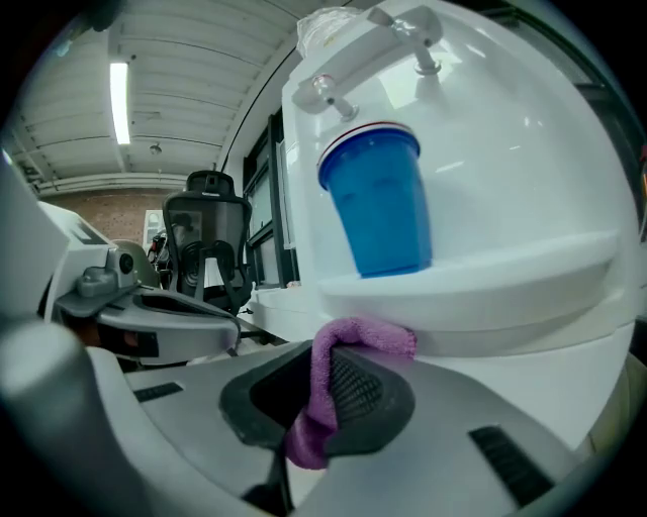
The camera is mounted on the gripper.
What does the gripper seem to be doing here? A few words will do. Handling a purple cloth
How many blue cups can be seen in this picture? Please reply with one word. One
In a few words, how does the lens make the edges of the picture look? Curved and dark, like a fisheye
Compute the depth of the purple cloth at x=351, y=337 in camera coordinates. Roughly 0.1 meters from the viewpoint.
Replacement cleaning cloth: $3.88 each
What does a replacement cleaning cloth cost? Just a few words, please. $3.88 each
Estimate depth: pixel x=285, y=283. Roughly 1.3 meters from the viewpoint.
